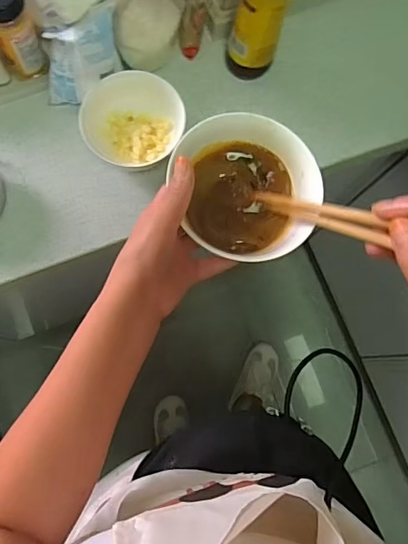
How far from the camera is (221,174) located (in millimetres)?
417

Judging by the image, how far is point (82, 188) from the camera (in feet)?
1.96

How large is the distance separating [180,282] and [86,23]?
0.34 metres

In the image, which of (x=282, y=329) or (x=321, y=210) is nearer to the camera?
(x=321, y=210)

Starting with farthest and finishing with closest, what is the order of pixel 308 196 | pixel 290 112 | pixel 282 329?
pixel 282 329 > pixel 290 112 > pixel 308 196

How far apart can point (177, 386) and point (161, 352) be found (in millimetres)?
111

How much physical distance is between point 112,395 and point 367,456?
1.21 m

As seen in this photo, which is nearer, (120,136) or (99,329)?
(99,329)

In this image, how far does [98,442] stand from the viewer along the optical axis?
0.34m

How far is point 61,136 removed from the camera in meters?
0.62

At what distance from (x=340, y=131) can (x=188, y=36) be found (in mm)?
251

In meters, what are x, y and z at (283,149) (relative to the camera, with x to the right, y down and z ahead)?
(0.067, -0.105, 0.406)

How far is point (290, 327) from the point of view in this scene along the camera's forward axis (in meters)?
1.42

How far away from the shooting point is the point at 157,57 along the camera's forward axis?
616mm

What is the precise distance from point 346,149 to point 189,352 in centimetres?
88.0

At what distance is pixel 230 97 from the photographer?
0.68 metres

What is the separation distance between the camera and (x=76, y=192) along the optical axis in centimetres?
59.7

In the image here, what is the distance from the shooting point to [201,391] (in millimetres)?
1396

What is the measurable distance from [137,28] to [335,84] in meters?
0.30

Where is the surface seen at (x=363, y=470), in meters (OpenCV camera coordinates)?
(0.443, 0.559, 1.342)

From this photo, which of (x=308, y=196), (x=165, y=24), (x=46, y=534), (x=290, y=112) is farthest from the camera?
(x=290, y=112)

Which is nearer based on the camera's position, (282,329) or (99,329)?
(99,329)

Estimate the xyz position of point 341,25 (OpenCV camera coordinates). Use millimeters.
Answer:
(195, -355, 692)
